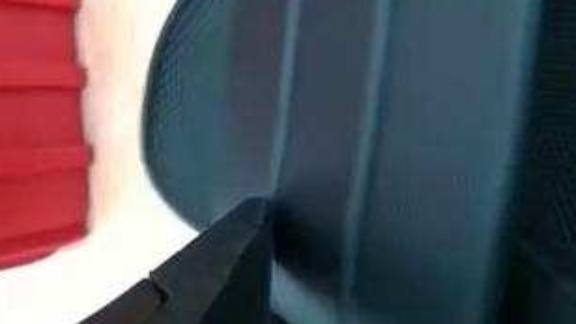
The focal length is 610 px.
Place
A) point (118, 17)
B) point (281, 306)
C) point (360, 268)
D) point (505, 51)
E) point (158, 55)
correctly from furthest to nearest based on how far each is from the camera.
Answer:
point (118, 17) → point (158, 55) → point (281, 306) → point (360, 268) → point (505, 51)

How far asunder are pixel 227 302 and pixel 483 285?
0.116 feet

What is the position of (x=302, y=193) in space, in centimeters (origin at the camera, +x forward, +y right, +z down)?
(11.3, 0.3, 0.6)

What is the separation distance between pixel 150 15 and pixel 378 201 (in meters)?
0.152

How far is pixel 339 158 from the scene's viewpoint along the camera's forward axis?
105 millimetres

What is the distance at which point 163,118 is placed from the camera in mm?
180

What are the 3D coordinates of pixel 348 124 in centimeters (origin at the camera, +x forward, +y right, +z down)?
(10.3, 1.0, -0.6)

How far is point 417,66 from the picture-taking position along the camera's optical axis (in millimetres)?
90

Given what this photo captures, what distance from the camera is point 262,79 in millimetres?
125

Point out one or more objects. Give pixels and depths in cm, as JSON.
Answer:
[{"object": "black slide", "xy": [489, 53], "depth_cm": 8.1}]

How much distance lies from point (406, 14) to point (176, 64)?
0.323 ft

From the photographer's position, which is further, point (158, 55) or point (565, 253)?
point (158, 55)

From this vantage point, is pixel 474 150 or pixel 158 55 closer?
pixel 474 150

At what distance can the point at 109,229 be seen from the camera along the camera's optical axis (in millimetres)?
251

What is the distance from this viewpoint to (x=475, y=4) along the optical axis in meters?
0.082

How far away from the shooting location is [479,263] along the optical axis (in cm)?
8.4

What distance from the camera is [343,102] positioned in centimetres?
10.3

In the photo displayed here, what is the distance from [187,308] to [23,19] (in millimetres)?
202
